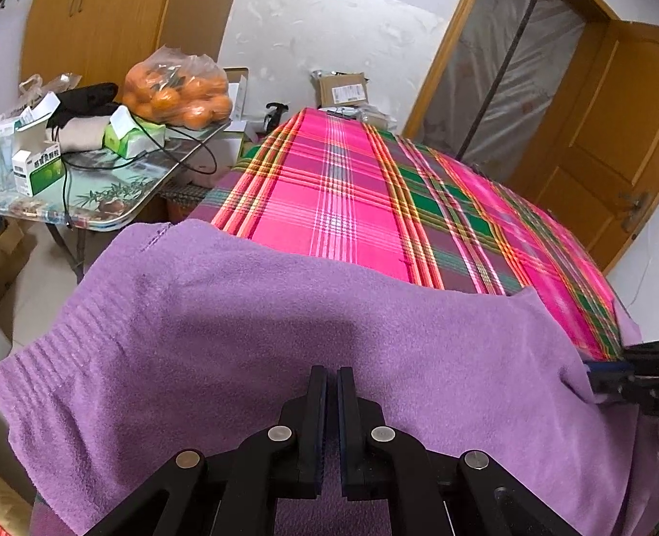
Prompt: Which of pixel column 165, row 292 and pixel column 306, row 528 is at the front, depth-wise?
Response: pixel column 306, row 528

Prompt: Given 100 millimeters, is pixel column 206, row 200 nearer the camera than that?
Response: nope

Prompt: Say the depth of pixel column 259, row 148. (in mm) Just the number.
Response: 303

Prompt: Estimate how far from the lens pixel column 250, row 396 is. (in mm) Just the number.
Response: 105

